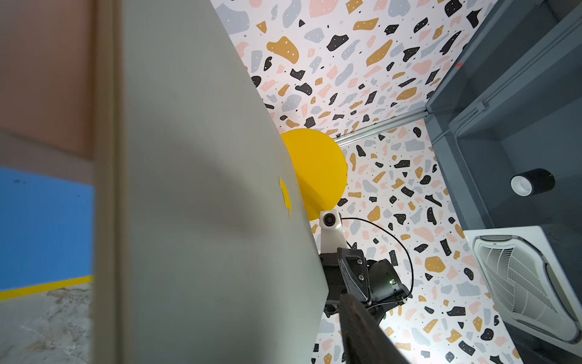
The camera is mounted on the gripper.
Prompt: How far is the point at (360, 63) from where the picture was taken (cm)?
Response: 47.2 cm

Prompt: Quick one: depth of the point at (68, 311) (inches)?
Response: 13.7 in

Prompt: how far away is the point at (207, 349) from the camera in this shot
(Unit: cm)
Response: 6.5 cm

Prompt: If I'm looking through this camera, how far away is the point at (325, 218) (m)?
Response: 0.355 m

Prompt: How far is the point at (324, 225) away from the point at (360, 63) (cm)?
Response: 36.9 cm

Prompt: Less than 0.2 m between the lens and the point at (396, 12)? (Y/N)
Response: N

